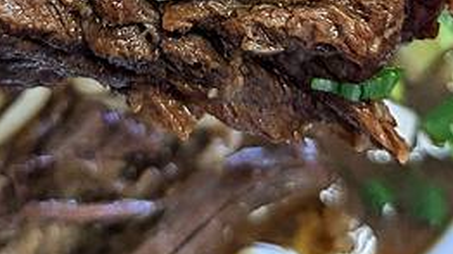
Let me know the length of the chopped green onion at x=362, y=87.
12 millimeters

